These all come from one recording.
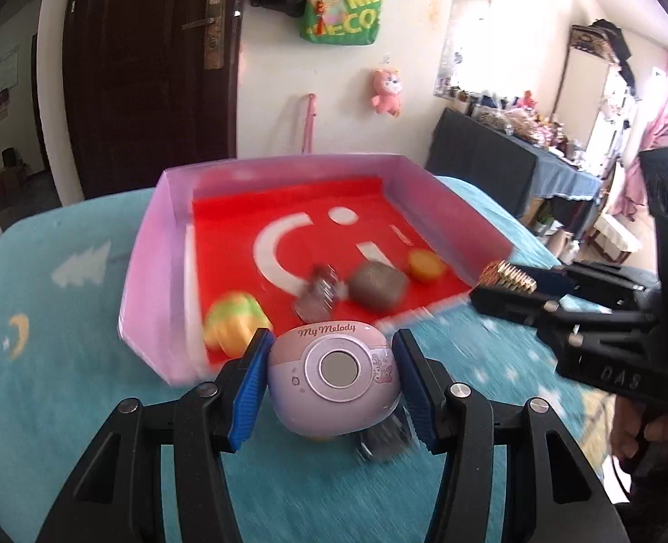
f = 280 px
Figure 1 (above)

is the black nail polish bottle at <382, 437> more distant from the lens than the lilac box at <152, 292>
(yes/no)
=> no
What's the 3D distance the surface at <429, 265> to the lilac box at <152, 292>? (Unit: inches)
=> That's roughly 9.6 in.
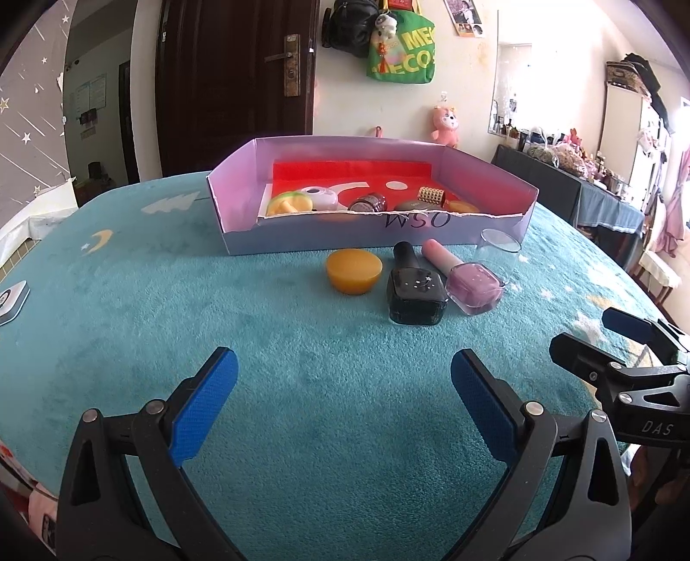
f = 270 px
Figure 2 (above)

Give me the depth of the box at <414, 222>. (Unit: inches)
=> 8.0 in from the camera.
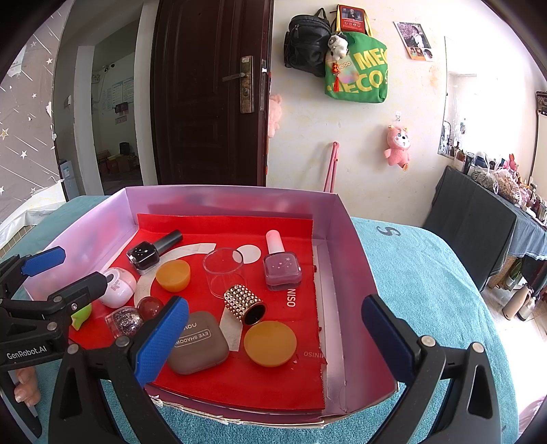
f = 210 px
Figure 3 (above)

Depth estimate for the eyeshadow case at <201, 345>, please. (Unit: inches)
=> The eyeshadow case at <201, 345> sits about 5.0 in away.
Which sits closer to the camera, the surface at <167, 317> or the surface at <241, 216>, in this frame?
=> Going with the surface at <167, 317>.
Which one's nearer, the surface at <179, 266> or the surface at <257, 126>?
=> It looks like the surface at <179, 266> is nearer.
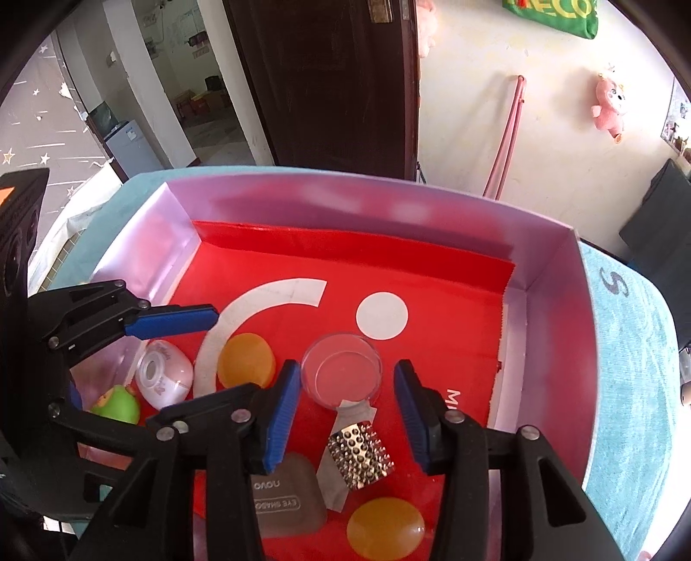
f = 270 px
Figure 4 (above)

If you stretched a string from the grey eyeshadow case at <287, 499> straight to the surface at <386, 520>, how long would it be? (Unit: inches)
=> Around 1.9 in.
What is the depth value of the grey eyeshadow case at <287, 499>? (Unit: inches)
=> 3.9 in.
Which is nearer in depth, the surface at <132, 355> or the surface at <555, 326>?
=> That's the surface at <555, 326>.
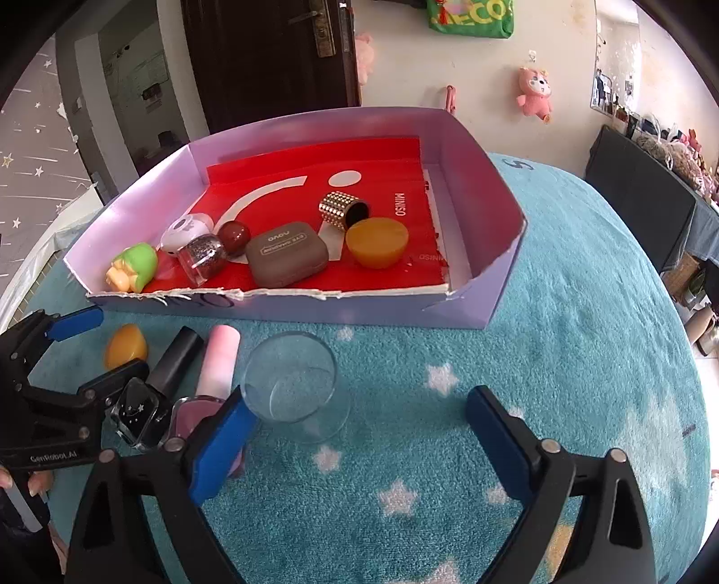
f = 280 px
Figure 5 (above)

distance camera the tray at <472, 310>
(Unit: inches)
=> Roughly 4.6 in.
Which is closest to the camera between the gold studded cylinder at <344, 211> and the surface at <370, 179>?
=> Pretty sure it's the gold studded cylinder at <344, 211>.
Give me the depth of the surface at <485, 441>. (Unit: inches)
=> I'd estimate 3.4 in.
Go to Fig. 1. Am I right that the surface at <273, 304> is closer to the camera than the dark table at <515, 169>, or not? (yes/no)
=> yes
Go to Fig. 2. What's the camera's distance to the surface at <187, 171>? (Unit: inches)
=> Looks like 41.4 in.
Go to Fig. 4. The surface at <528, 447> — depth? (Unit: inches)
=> It's roughly 2.2 in from the lens.
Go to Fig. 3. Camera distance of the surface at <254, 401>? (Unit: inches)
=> Somewhere near 4.2 in.
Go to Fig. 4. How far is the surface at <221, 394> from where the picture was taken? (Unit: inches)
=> 4.0 in or so.
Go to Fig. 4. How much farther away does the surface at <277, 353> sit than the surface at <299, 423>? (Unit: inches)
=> Around 0.9 in deeper.
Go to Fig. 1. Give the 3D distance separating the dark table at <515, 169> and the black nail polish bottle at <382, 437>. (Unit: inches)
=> I get 48.8 in.
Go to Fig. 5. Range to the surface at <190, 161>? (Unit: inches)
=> The camera is 10.3 in from the surface at <190, 161>.
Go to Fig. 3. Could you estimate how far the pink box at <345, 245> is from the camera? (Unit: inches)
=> About 7.3 in from the camera.
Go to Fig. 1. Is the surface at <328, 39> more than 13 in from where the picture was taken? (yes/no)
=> yes
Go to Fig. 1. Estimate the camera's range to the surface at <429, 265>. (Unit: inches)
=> I'd estimate 10.3 in.
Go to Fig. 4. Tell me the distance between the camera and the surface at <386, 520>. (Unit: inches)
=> That's 3.5 in.
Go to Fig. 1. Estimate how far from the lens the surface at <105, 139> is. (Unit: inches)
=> Roughly 28.6 in from the viewpoint.
